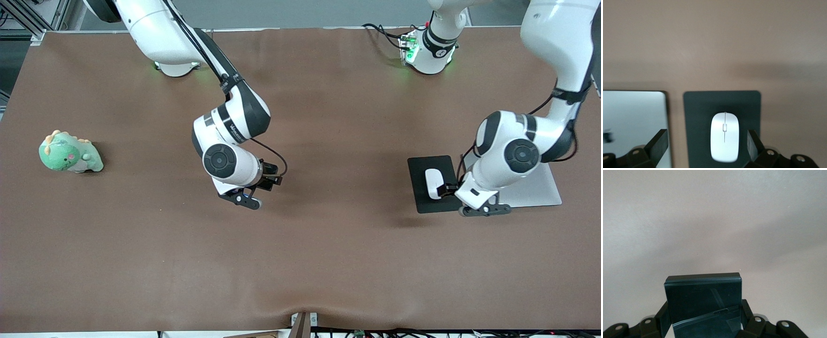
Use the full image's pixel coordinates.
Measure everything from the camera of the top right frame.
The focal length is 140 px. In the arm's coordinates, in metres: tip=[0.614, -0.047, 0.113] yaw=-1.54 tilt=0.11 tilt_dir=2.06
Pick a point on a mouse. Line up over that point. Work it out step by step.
Mouse: pixel (724, 136)
Where the gripper would land: (716, 107)
Offset right in the image ≈ 0.016 m
Offset up in the image ≈ -0.061 m
Image right, in the arm's axes = (cos(yaw), sin(yaw)) = (cos(-1.54), sin(-1.54)) = (0.031, -1.000)
Image up, in the arm's axes = (-sin(yaw), cos(yaw)) = (1.000, 0.031)
Move = offset right × image right + offset up × image up = 0.016 × (0.031, -1.000) + (-0.061) × (1.000, 0.031) = (-0.061, -0.018) m
New position = tip + move = (0.614, -0.047) + (-0.061, -0.018) = (0.553, -0.065) m
Distance to move = √((-0.061)² + (-0.018)²) = 0.064 m
Lined up before the move (within 0.02 m)? 0.064 ≥ 0.02, so no
